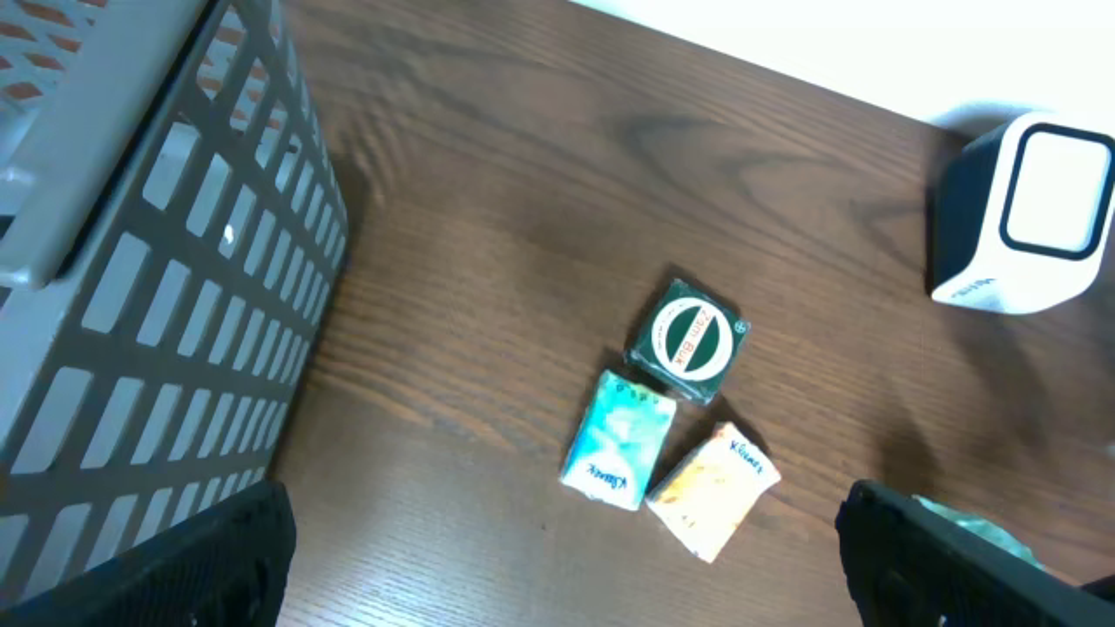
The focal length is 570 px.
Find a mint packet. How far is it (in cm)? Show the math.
Position in the image: (629, 415)
Opposite edges: (596, 498), (642, 385)
Span in pixels = sqrt((642 - 596)**2 + (498 - 385)**2) = 122 px
Real span ~ 7.6 cm
Depth = focal length * real span / span in pixels = 570 * 7.6 / 122 = 35.5 cm
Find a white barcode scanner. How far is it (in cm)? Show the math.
Position in the image: (1023, 190)
Opposite edges: (1010, 312), (1033, 114)
Span in pixels = sqrt((1033 - 1010)**2 + (312 - 114)**2) = 199 px
Real span ~ 14.1 cm
Depth = focal length * real span / span in pixels = 570 * 14.1 / 199 = 40.4 cm
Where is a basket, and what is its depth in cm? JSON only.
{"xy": [176, 216], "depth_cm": 16.5}
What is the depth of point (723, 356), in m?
0.38
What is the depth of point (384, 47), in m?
0.43
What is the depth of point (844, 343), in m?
0.42
